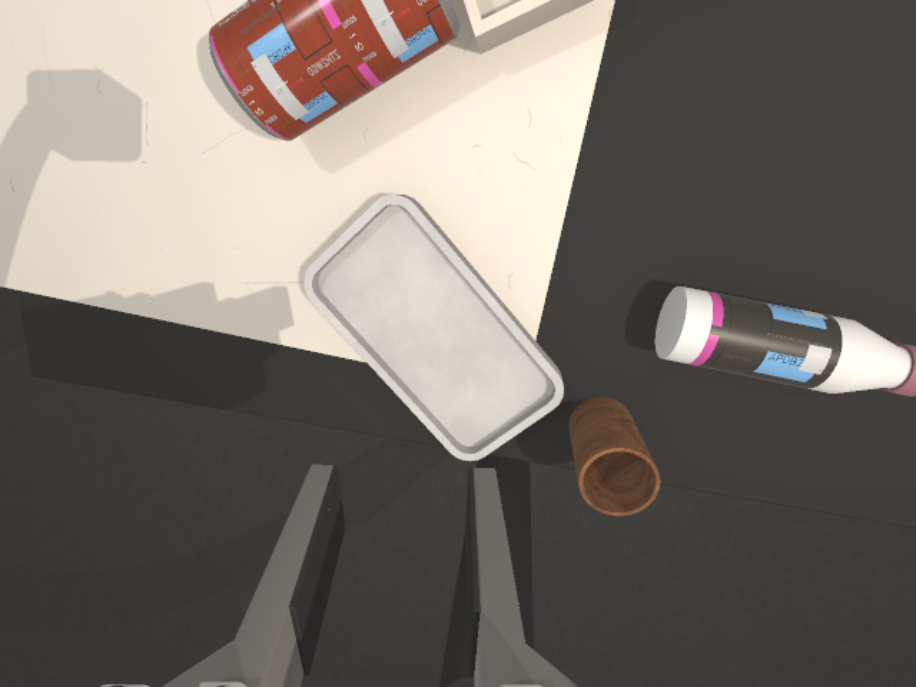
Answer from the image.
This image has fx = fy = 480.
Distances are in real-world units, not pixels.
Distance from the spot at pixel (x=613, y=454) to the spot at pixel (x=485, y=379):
10.7 cm
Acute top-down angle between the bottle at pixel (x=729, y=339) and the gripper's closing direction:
8°
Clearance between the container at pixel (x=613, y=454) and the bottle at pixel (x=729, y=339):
4.6 cm
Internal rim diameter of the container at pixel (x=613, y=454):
4.2 cm
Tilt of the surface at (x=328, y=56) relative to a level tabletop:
34°
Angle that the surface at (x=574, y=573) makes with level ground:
0°
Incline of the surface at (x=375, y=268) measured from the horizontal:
0°
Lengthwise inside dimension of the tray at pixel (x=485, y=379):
17.1 cm
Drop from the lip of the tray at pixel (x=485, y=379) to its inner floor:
1.0 cm
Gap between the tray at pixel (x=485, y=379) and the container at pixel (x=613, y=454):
1.7 cm
